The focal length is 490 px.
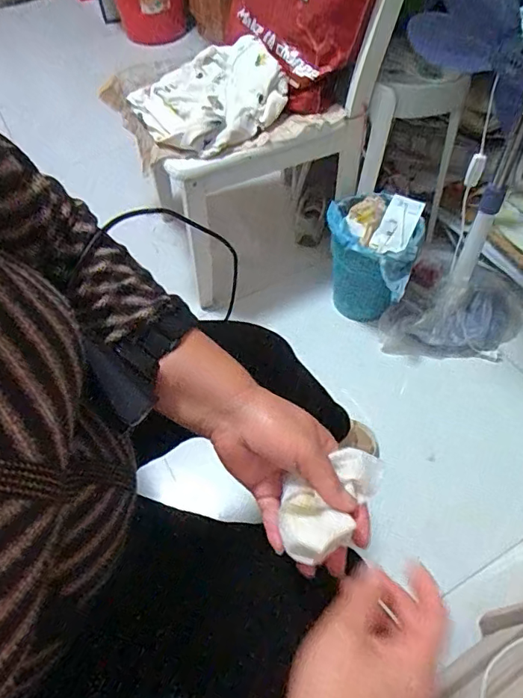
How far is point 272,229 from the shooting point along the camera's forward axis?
4.504ft

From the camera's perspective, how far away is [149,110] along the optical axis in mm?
959

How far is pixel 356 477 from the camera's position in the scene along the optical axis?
14.88 inches

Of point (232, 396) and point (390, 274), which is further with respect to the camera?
point (390, 274)

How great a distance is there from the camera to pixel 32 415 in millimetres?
240

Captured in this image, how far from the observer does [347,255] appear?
1.02m

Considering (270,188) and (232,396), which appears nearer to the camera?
(232,396)

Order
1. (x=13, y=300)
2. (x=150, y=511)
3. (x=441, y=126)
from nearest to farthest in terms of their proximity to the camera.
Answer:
(x=13, y=300) → (x=150, y=511) → (x=441, y=126)

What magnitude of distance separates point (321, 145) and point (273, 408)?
30.88 inches

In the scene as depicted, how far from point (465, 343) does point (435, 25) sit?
646mm

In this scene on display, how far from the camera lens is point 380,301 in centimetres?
107.5

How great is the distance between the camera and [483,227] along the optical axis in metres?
1.16

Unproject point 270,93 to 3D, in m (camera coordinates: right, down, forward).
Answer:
(0.018, -0.492, 0.946)

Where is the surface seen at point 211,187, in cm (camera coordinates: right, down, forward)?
(-10.4, -33.3, 101.8)

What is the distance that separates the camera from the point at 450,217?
47.90 inches

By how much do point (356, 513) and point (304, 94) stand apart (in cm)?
85.9

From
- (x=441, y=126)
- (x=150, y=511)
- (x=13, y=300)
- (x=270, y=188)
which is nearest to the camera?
(x=13, y=300)

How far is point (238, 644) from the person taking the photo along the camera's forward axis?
1.350ft

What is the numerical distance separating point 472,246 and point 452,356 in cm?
28.3

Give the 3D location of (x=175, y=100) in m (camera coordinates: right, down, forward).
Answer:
(-0.163, -0.472, 0.936)

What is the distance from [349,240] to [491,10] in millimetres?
461

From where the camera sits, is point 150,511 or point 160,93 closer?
point 150,511

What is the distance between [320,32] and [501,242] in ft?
1.98
